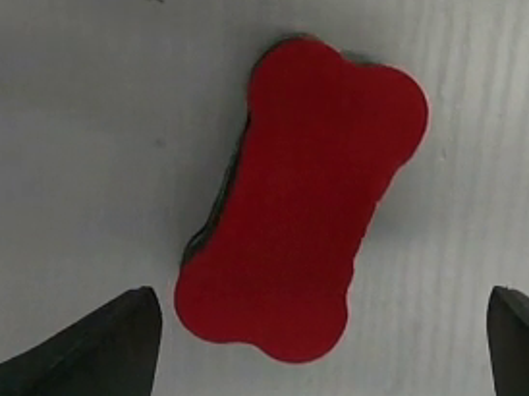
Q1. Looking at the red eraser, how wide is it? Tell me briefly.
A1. I'd estimate 3.2 cm.

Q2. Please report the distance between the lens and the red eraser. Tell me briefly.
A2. It's about 16.1 cm away.

